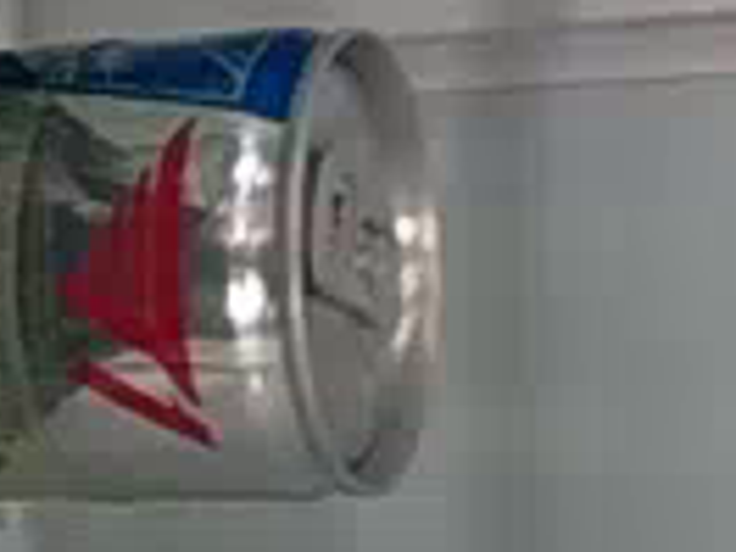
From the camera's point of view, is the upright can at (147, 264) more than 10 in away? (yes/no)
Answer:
No
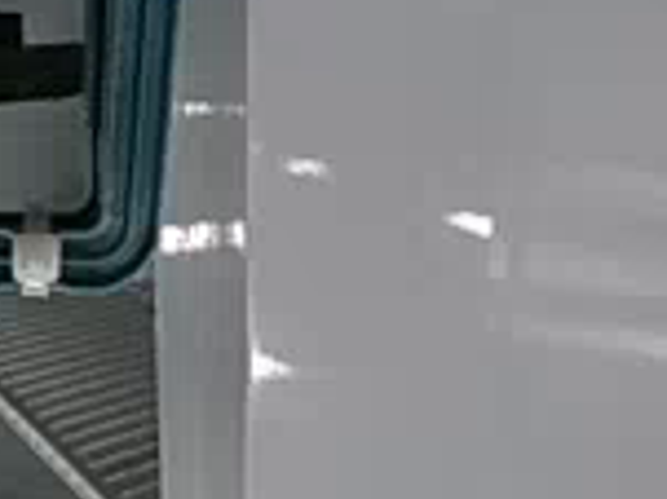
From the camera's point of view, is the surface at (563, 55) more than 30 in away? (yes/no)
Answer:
No
